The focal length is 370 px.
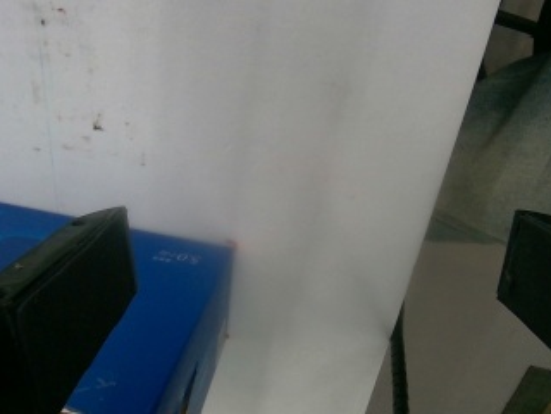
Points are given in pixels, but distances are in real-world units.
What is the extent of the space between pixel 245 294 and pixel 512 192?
0.882 ft

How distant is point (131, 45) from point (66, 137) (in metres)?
0.09

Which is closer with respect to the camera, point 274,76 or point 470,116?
point 274,76

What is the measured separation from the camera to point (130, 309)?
222 millimetres

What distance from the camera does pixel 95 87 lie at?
0.27m

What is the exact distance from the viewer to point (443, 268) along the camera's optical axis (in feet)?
3.35

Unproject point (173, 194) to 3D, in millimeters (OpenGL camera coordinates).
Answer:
(-80, 10, -293)

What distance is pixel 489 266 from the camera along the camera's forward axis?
1004 mm

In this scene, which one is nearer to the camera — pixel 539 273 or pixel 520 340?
pixel 539 273

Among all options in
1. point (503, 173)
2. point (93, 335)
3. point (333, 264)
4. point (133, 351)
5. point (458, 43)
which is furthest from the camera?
point (503, 173)

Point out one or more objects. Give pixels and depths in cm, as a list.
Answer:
- blue box (164, 345): 20.2 cm

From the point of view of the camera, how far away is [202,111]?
0.871 feet

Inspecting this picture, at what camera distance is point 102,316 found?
0.264 ft

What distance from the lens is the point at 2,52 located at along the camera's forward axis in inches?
10.53

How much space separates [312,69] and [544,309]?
0.669ft

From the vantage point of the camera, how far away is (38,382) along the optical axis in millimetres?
62

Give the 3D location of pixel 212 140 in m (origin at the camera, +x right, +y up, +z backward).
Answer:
(-0.046, 0.048, -0.272)

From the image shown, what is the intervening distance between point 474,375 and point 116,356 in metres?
1.26
